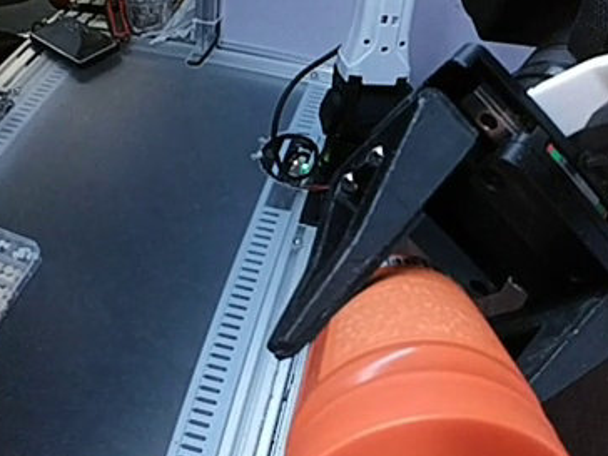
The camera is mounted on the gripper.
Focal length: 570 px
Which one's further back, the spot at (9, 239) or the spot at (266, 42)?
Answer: spot at (266, 42)
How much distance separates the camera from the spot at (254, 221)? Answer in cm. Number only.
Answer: 59.8
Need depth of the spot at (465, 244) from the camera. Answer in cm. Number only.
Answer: 19.0
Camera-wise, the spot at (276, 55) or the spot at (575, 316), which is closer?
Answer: spot at (575, 316)
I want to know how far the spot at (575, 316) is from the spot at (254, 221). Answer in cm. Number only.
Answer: 47.1
